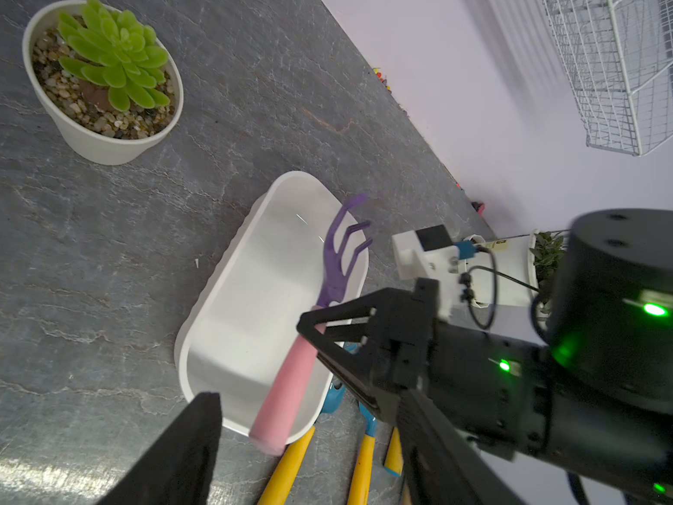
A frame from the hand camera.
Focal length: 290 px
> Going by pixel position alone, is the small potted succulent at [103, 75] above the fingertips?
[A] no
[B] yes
B
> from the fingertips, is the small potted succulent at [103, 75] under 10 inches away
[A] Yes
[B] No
A
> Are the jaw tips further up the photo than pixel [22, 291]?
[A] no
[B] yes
A
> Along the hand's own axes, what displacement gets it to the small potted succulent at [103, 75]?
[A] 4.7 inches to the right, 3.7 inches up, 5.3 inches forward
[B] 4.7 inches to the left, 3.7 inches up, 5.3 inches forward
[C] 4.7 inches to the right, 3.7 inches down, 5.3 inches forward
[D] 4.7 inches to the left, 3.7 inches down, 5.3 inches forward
B
